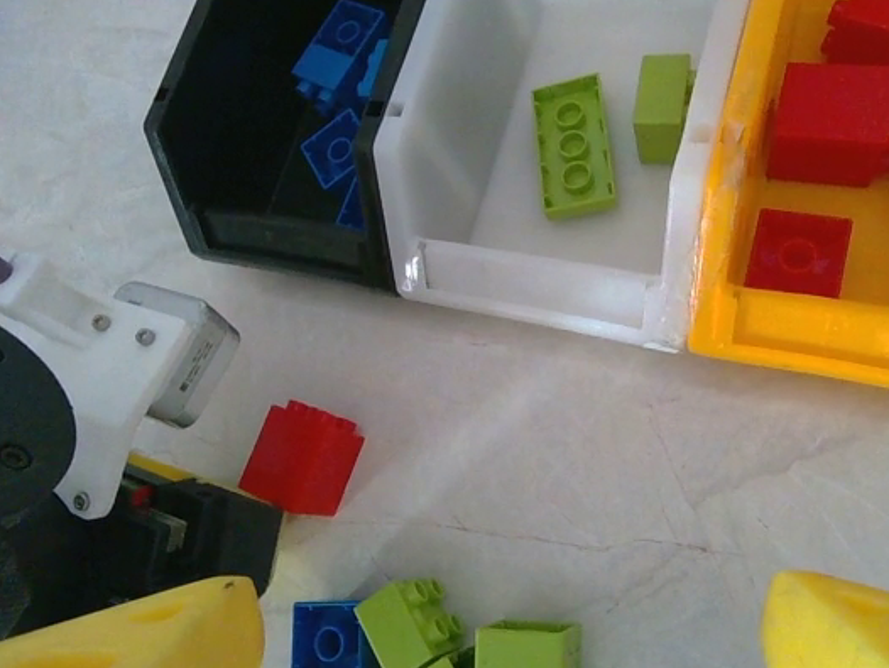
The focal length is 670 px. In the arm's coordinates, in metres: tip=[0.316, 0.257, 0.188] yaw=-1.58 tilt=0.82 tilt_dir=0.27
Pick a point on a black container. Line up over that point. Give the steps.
Black container: pixel (256, 239)
Where the gripper would land: (641, 590)
Error right in the image ~ -0.161 m
Error up in the image ~ 0.156 m
Image right, in the arm's axes = (cos(yaw), sin(yaw)) = (cos(-1.58), sin(-1.58)) = (-0.009, -1.000)
Image up, in the arm's axes = (-sin(yaw), cos(yaw)) = (1.000, -0.009)
Move = error right * image right + error up * image up = -0.161 * (-0.009, -1.000) + 0.156 * (1.000, -0.009) = (0.157, 0.160) m
Goal = tip + move = (0.316, 0.257) + (0.157, 0.160) = (0.473, 0.417) m
Length of the move = sqrt(0.157**2 + 0.160**2) = 0.224 m
Lined up before moving (within 0.02 m)? 0.224 >= 0.02, so no
